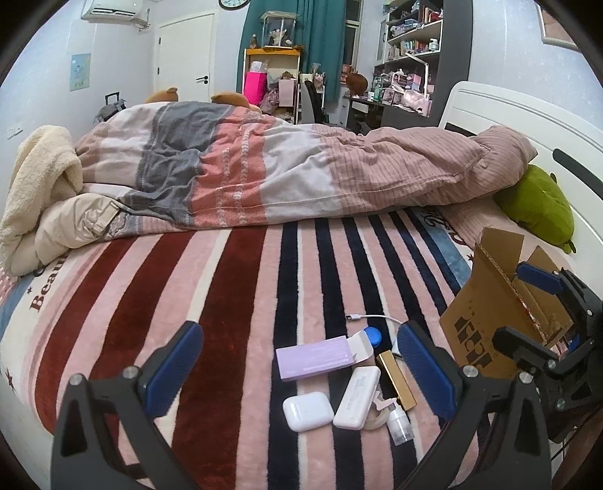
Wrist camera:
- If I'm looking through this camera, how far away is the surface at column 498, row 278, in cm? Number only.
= 18.5
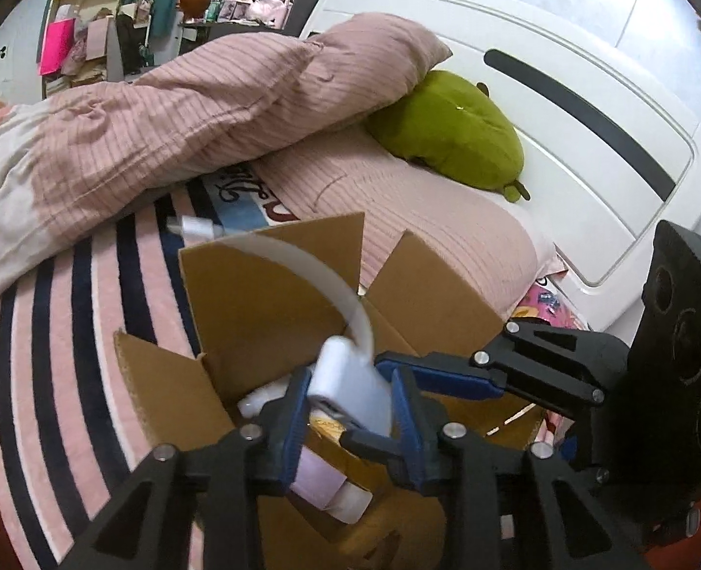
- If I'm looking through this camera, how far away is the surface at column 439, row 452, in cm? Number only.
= 6.7
